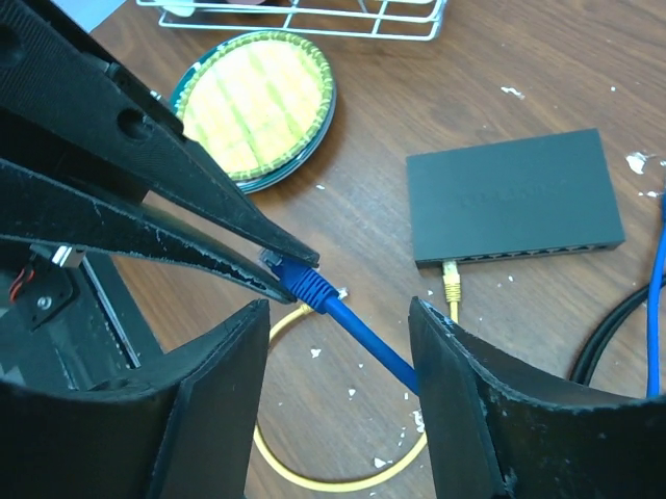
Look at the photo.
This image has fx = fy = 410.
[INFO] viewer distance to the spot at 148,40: 55 cm
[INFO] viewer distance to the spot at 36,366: 43 cm
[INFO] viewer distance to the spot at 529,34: 40 cm
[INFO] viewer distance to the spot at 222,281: 41 cm
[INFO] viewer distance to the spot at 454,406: 9 cm
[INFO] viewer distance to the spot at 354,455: 33 cm
